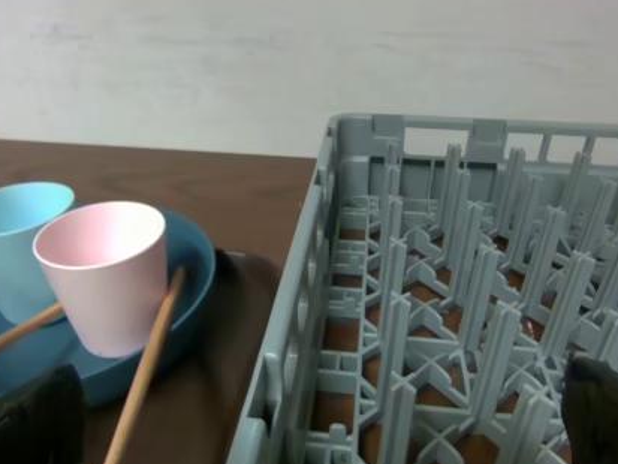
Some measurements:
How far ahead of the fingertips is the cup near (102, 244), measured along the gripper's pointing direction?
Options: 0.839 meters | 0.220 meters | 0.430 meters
0.220 meters
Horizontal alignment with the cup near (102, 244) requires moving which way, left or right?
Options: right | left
left
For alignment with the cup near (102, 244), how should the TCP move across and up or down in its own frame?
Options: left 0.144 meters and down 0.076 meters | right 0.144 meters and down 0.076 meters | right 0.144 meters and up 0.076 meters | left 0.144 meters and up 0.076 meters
left 0.144 meters and down 0.076 meters
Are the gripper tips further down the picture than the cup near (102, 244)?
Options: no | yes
yes
